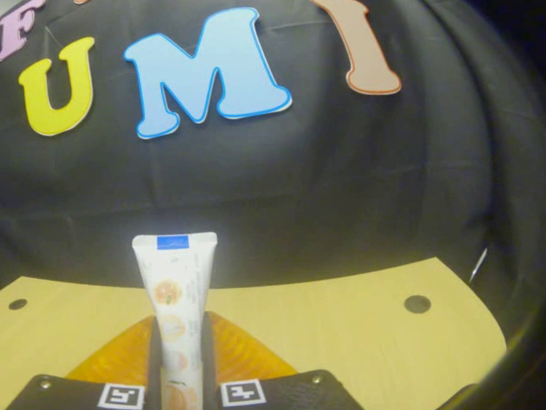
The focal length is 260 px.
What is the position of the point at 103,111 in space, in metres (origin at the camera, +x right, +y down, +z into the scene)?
(-0.413, -0.283, 0.517)

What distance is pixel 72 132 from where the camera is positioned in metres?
0.521

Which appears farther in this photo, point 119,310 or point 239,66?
point 239,66

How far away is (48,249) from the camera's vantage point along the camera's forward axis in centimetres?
57.9

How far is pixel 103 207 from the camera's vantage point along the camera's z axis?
0.561 m

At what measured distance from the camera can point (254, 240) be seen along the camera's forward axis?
57.1cm

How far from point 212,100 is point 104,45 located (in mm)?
400

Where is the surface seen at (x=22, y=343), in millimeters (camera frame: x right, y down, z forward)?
(-404, 293, 224)

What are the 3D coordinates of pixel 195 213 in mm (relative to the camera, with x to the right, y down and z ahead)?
(-174, 21, 561)

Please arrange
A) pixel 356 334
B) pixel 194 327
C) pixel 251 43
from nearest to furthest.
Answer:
pixel 194 327
pixel 356 334
pixel 251 43

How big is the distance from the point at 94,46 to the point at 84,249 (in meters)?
0.704

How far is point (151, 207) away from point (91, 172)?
0.689 feet

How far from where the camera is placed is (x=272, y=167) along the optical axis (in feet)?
1.762

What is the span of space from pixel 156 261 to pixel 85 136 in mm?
642

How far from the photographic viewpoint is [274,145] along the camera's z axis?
1.728 feet

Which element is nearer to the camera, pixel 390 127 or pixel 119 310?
pixel 119 310

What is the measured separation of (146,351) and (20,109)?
0.953 meters

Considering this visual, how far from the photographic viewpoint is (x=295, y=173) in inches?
21.23

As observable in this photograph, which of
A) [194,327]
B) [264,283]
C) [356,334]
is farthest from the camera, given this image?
[264,283]

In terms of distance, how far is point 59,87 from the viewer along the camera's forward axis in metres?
0.491

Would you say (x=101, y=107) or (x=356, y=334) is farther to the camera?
(x=101, y=107)

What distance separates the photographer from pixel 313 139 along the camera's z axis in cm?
52.0

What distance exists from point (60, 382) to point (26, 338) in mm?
455
